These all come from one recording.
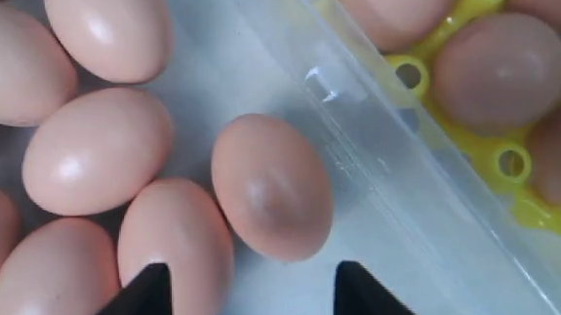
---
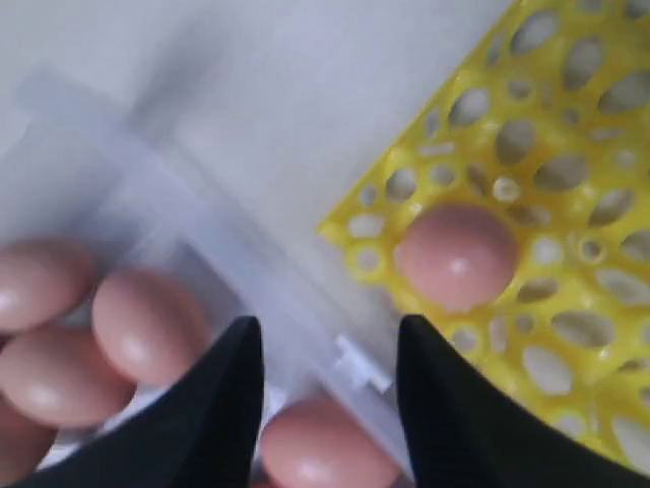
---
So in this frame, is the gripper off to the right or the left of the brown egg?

right

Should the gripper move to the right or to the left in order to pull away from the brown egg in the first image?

right

